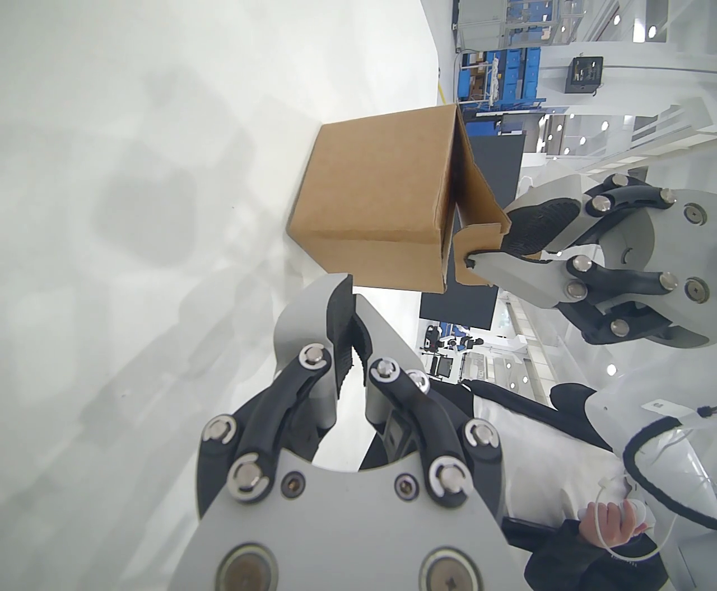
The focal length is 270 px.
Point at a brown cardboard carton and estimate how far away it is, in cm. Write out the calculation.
Pixel: (384, 185)
Edges: (290, 222), (491, 191)
Span in the image = √((491 - 290)² + (222 - 191)²) = 203 px
Actual span ≈ 11.0 cm
Depth = focal length · actual span / span in the image = 270 · 11.0 / 203 = 14.6 cm
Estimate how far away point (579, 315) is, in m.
0.128
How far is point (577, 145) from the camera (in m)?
6.116
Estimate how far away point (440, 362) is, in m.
6.256
